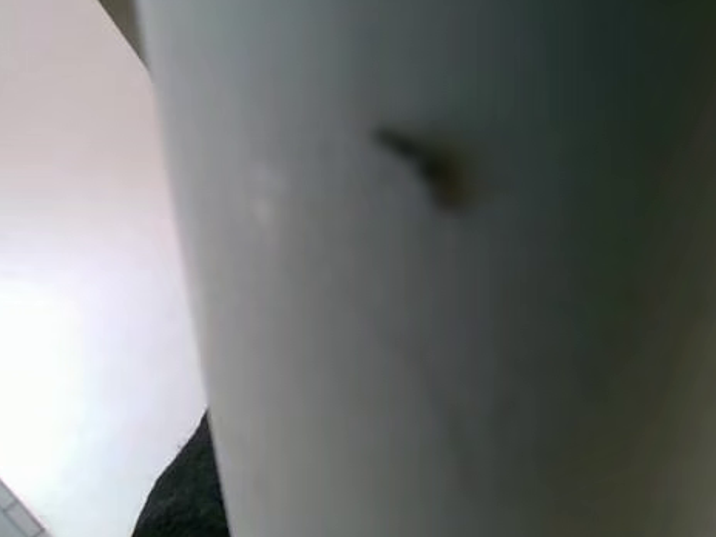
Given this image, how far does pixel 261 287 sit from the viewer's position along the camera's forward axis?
73 mm

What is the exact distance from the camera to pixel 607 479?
0.232ft

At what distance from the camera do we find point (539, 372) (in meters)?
0.065

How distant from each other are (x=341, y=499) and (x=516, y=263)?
0.037 meters

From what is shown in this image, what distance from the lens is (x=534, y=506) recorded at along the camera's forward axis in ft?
0.236

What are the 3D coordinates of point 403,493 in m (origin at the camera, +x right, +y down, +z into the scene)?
(0.005, 0.027, 0.074)

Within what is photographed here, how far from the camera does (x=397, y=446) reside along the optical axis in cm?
7.2

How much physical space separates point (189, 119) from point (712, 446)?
0.074 metres

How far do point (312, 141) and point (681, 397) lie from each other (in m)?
0.049

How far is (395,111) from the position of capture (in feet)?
0.191

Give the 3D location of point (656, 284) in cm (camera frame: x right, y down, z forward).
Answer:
(3.0, 0.2, 6.2)

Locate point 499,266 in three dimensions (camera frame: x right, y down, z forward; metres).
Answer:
(0.014, 0.000, 0.061)

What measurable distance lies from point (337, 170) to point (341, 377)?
0.024 meters

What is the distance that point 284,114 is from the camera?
0.209ft

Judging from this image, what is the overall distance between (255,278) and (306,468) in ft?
0.082

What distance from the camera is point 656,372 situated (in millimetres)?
66

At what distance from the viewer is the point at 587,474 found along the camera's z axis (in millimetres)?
70

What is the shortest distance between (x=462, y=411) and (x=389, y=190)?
2.6cm
